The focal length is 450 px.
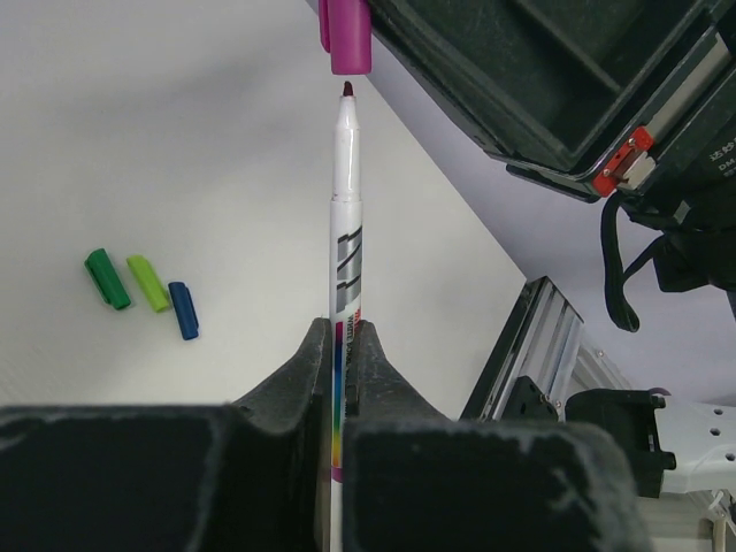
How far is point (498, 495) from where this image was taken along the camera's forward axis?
30 millimetres

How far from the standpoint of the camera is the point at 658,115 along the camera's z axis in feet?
0.387

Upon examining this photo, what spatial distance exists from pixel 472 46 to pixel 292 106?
1.302 feet

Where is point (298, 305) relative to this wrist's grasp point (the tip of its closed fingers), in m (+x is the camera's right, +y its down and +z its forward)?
(-0.059, 0.003, 0.232)

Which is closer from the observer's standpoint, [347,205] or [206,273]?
[347,205]

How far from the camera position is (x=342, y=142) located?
4.92 inches

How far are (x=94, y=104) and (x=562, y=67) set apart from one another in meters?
0.351

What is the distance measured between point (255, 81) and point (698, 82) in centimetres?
42.2

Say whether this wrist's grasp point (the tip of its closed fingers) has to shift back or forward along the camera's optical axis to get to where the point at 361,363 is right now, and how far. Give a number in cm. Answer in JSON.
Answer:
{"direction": "back", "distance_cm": 4.6}

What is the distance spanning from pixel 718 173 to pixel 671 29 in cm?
5.5

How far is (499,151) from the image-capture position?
0.150 metres

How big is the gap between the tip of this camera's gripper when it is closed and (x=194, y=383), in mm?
203

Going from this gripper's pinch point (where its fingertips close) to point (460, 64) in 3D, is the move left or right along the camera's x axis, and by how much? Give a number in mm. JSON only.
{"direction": "right", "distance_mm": 23}

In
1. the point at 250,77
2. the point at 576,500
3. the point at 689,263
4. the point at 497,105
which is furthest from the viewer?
the point at 250,77

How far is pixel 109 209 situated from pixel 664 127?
328 millimetres

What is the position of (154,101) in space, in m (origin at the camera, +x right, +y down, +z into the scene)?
(-0.178, -0.149, 0.375)

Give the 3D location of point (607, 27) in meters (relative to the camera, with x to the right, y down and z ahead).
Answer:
(0.065, -0.068, 0.120)

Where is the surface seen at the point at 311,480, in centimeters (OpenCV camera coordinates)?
(-0.8, 2.8, 6.3)

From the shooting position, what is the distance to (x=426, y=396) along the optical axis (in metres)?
0.427

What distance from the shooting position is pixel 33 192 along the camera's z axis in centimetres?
29.1

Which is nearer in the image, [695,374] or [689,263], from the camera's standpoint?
[689,263]

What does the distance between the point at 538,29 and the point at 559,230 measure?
1.786 feet

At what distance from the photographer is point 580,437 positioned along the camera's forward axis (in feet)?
0.110

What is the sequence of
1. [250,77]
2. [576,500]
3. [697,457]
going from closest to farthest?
[576,500], [697,457], [250,77]

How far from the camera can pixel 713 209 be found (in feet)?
0.514

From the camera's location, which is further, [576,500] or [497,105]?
[497,105]

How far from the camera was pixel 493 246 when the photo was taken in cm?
60.9
